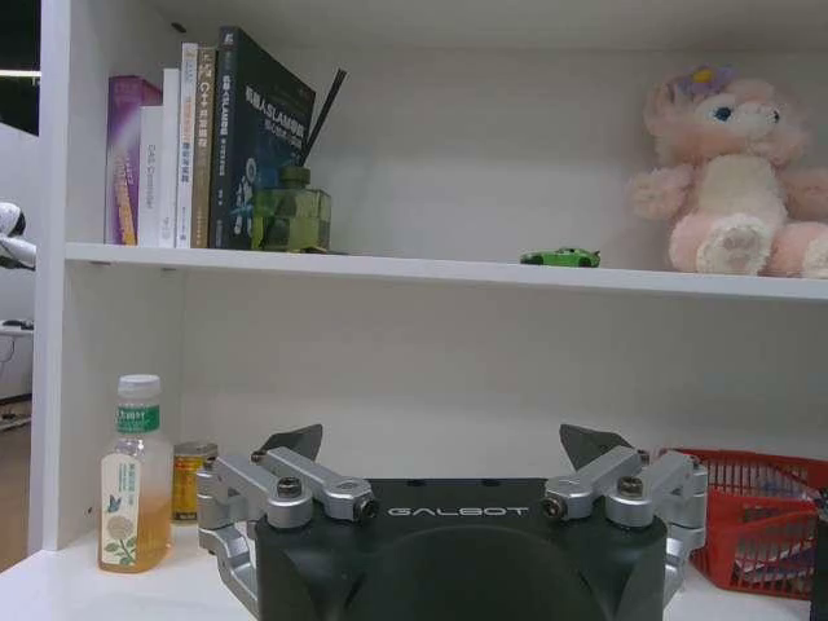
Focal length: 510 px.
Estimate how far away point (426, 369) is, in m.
0.75
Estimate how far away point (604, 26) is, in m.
0.65
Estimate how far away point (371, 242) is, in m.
0.75
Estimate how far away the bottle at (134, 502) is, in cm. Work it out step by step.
Physical size ≈ 20.5 cm
Edge pixels: (133, 572), (138, 376)
Size in pixels = √((138 − 133)² + (572 − 376)²) = 196 px
Distance from the camera = focal length × physical size / size in pixels = 510 × 20.5 / 196 = 53.3 cm
